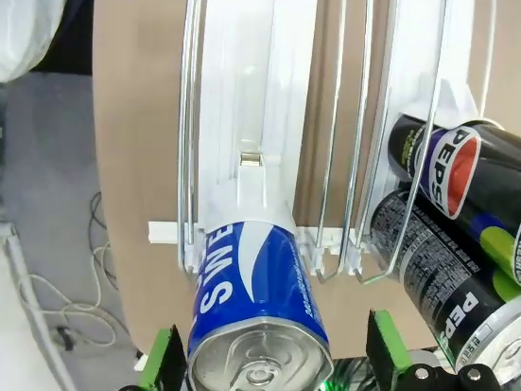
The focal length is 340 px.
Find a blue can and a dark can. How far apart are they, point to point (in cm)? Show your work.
Blue can: at (257, 346), depth ≈ 11.0 cm
Dark can: at (493, 181), depth ≈ 11.8 cm
Gap in the image plane ≈ 11.3 cm
Depth gap = 11.8 − 11.0 = 0.8 cm
Straight-line distance = √(gap in the image plane² + depth gap²) = √(11.3² + 0.8²) = 11.3 cm
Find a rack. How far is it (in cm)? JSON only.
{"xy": [247, 125], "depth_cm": 20.6}
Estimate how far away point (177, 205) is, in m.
0.233
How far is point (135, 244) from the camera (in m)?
0.245
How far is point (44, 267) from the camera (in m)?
1.275
